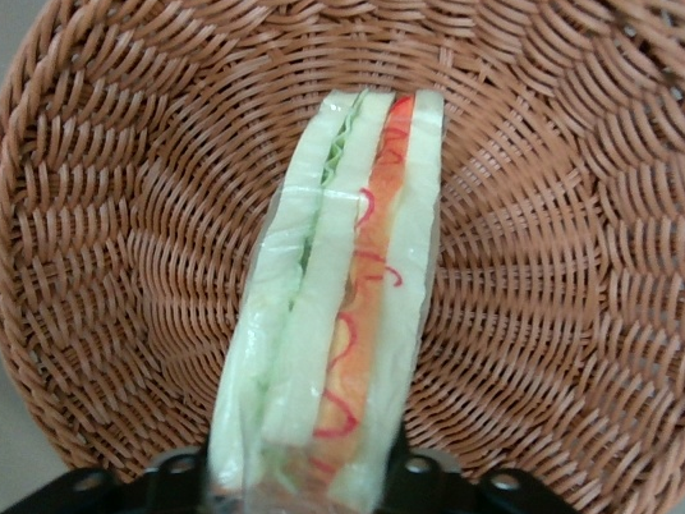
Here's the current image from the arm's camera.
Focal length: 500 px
How far back from the lens is the sandwich at (338, 298)? 140 mm.
Tell me the distance between the camera and the point at (169, 33). 192 mm.
What's the camera's distance to the point at (208, 448)? 126 mm.
distance from the point at (208, 448) to the sandwich at (338, 298)? 51 mm.
Estimate depth: the point at (578, 241). 205 mm.
Depth estimate for the point at (601, 171), please. 195 mm.
What's the depth of the point at (657, 432) in this frame? 185 mm.
